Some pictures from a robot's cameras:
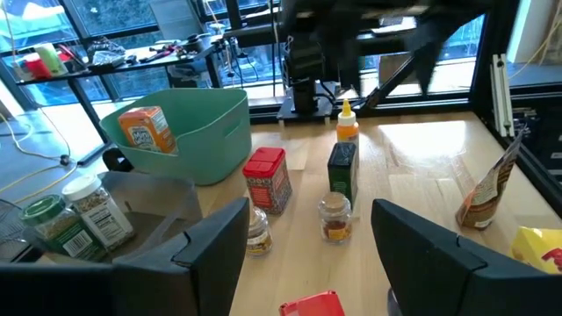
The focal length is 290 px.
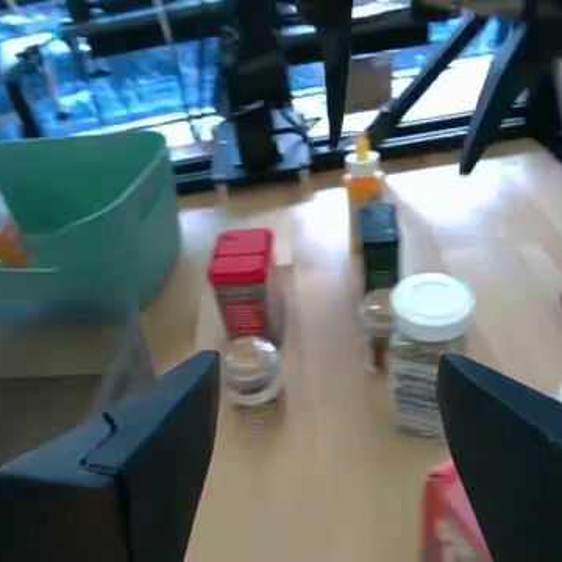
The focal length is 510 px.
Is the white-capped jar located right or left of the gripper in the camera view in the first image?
left
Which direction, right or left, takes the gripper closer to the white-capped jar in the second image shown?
right
